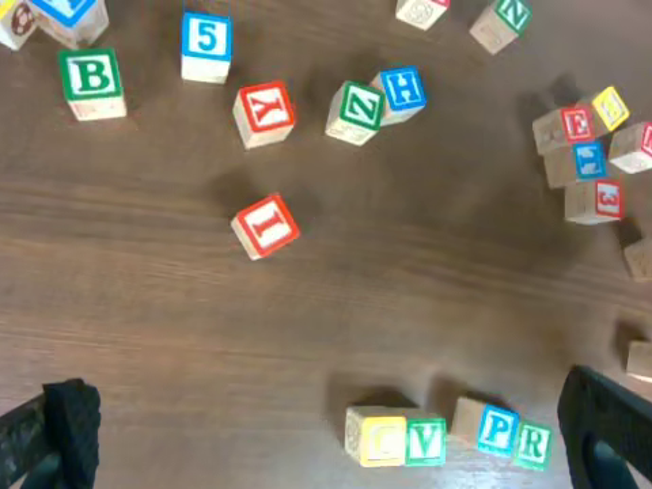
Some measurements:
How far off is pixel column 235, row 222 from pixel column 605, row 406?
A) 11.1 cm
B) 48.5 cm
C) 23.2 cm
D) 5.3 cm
C
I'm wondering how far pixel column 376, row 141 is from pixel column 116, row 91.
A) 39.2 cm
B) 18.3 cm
B
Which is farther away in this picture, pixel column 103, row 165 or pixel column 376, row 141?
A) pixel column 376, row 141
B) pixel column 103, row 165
A
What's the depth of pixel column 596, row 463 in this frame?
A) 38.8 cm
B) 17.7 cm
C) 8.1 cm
C
